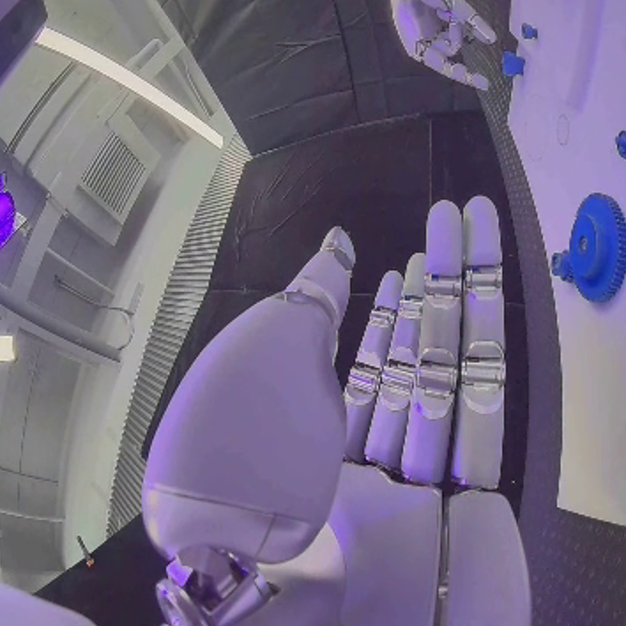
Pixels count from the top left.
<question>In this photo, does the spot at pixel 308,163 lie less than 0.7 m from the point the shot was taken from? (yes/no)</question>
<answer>no</answer>
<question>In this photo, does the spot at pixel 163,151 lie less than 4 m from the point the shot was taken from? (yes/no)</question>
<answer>yes</answer>
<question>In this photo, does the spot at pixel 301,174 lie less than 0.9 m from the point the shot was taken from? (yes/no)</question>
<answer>no</answer>
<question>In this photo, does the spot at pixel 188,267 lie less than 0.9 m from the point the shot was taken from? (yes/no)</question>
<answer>no</answer>
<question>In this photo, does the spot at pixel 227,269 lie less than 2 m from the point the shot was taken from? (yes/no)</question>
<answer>yes</answer>
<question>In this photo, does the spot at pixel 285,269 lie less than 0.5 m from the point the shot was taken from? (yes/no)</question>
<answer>no</answer>
